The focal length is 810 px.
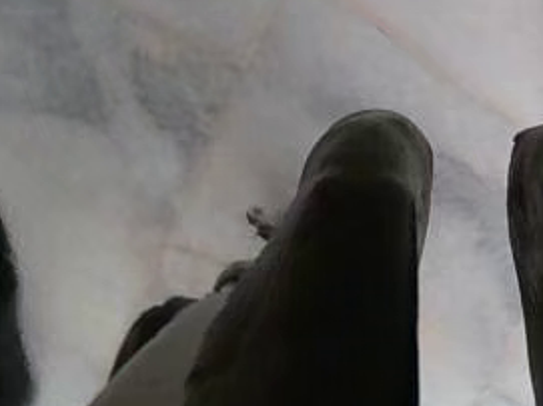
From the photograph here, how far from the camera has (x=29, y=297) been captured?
681 millimetres

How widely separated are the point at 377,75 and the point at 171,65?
0.529 ft

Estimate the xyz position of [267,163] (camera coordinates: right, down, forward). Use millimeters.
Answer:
(-3, -33, 638)

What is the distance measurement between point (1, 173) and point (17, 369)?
0.507 feet

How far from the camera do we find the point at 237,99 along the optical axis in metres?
0.635

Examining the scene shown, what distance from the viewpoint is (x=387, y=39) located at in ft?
2.007

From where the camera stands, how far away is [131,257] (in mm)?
664

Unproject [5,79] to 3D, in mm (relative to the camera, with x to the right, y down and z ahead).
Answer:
(-207, -100, 662)

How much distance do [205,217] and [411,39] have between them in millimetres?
213

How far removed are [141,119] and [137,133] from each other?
11 mm

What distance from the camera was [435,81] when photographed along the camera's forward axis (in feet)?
2.000

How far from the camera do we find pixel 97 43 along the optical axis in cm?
64.7

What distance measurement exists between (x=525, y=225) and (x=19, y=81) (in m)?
0.627

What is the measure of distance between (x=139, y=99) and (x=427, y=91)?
0.225 metres

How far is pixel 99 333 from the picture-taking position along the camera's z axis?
0.675m

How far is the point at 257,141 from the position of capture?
0.637 metres

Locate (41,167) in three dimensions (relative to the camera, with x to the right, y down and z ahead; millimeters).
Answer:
(-178, -31, 666)

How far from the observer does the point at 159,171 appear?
65.2 centimetres
